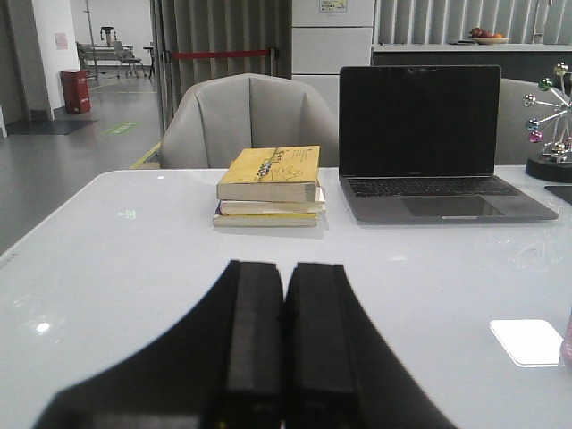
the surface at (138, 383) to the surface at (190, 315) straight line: 2.4 cm.
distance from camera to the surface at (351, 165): 82.8 cm.
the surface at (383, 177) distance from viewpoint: 82.3 cm.
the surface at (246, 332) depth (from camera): 8.6 cm.
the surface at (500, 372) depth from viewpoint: 36.7 cm.
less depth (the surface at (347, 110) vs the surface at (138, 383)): The surface at (138, 383).
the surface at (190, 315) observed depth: 8.9 cm.
